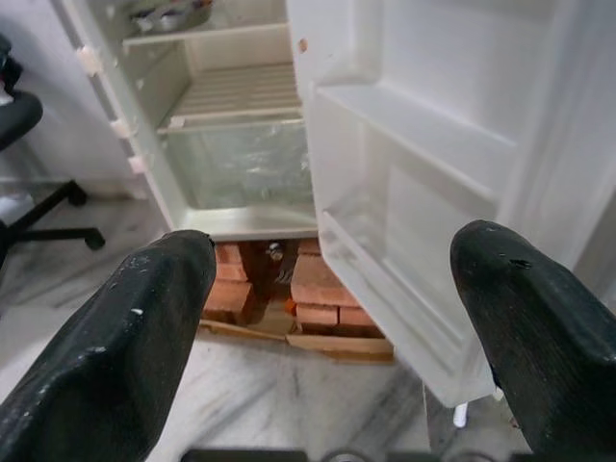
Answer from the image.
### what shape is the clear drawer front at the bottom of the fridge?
roughly rectangular

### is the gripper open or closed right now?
it's open

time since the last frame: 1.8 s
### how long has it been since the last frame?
1.8 s

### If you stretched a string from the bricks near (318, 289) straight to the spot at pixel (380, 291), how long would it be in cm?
Best guess: 22.9cm.

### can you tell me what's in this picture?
an open, mostly empty white fridge propped up on reddish bricks over a marble-look floor, with two dark gripper fingers in front and part of a black chair off to the left.

